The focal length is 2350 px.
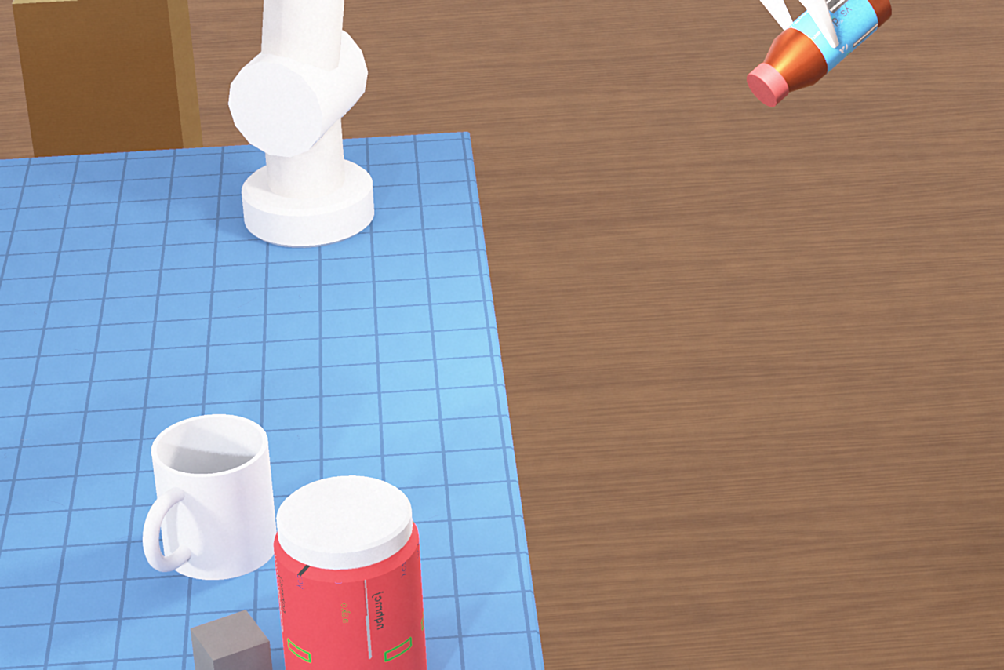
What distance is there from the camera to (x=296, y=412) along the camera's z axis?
66.54 inches

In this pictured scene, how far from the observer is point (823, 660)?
115.49 inches

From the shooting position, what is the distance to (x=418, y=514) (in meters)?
1.572

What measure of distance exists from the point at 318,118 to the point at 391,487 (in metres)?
0.552

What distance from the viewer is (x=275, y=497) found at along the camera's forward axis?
1.595m

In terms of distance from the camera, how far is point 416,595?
4.465ft

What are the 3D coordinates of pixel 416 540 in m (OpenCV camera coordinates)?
(-0.049, 0.118, 1.355)

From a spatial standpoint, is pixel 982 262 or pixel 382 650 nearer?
pixel 382 650

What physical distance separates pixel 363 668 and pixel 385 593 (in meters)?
0.051

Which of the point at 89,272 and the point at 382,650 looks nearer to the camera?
the point at 382,650

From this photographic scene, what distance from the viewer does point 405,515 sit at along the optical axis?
134.3cm

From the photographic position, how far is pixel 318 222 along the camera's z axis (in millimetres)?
1897

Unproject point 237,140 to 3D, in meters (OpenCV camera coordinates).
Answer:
(-0.488, -0.359, 4.327)

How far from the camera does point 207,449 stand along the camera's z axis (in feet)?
5.080

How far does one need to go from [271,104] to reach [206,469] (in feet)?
1.335

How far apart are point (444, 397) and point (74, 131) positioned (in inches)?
74.91

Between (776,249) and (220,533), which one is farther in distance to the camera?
(776,249)
